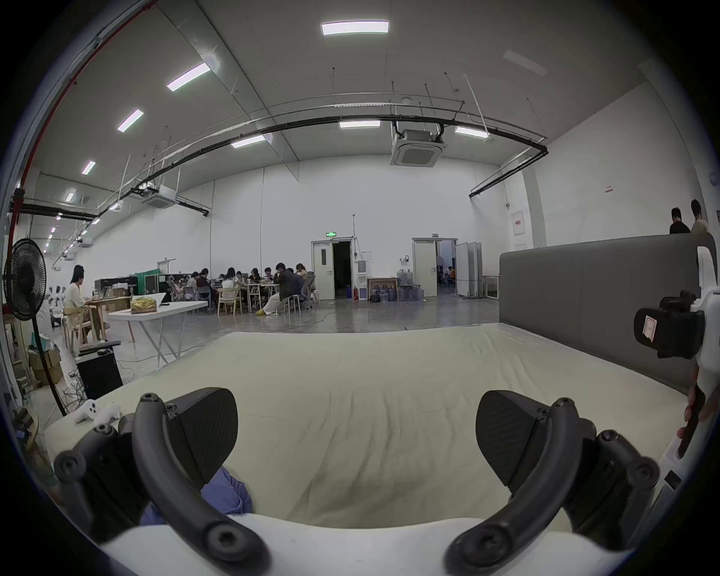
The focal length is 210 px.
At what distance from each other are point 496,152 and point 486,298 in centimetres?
551.2

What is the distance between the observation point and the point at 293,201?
280.26 inches

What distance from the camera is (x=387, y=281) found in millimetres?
6893

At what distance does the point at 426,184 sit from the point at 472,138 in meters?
2.468

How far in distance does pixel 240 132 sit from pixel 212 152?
1757mm

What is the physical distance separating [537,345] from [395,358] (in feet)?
2.418

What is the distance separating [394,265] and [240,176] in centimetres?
707.6

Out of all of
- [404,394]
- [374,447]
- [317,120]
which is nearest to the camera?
[374,447]

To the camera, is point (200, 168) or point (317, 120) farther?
point (200, 168)

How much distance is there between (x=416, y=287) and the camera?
654.6cm

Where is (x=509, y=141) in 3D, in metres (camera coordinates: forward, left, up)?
(4.944, -5.106, 5.037)

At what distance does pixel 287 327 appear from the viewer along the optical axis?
12.109 feet

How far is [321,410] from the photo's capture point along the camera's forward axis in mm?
537

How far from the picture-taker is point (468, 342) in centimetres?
102.2

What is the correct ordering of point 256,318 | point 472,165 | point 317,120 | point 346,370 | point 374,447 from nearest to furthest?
point 374,447 → point 346,370 → point 317,120 → point 256,318 → point 472,165

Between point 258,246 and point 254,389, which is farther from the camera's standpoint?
point 258,246

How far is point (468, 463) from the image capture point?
296 mm

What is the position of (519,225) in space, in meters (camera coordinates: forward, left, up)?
(6.413, -6.082, 2.433)

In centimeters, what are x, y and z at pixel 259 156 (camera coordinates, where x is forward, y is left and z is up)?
(612.3, 360.2, 473.6)

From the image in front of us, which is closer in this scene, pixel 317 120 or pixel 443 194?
pixel 317 120

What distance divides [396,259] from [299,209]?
3.939 metres

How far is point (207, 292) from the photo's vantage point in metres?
4.749

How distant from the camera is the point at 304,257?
729.9 centimetres
